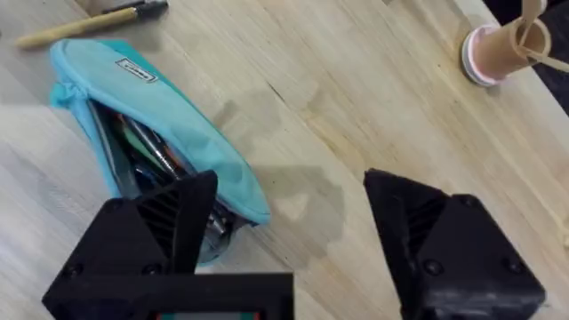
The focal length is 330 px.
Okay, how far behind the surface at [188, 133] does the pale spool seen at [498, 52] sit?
4.9 inches
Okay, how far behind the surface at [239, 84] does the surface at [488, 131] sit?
3.5 inches
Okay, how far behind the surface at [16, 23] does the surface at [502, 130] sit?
5.9 inches
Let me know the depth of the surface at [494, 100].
18.0 inches
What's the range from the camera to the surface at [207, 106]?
14.0 inches
